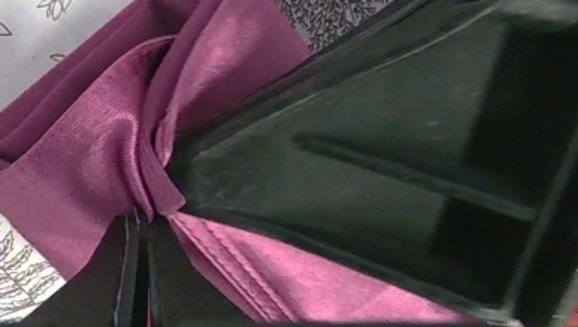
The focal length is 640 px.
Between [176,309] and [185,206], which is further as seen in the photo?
[185,206]

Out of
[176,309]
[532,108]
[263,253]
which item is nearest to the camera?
[176,309]

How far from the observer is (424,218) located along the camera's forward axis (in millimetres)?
149

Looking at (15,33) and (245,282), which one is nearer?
(15,33)

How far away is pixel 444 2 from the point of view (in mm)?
132

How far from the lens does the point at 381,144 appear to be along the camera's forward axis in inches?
5.55

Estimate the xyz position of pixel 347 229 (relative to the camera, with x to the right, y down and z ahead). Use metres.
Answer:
(0.012, 0.015, 0.149)

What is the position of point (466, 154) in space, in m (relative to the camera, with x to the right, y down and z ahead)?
(0.036, -0.002, 0.143)

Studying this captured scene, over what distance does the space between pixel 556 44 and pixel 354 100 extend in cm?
3.8

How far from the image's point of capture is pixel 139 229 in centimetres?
12.9

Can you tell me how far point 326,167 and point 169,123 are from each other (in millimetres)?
35

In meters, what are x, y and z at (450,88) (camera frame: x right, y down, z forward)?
(0.031, -0.015, 0.137)

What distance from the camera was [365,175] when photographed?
14.4 centimetres

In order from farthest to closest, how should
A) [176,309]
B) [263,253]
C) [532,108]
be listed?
[263,253] → [532,108] → [176,309]

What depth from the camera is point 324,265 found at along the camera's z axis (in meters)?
0.182

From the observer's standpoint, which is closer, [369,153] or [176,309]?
[176,309]

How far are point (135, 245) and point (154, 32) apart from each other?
6.0cm

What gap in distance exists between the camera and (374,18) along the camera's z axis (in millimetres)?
148

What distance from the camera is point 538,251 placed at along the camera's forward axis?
0.134 metres

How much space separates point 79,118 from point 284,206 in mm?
50

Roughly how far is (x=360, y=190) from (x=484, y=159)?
0.026 metres

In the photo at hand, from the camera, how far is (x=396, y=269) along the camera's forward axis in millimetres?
145

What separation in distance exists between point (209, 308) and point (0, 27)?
98 millimetres
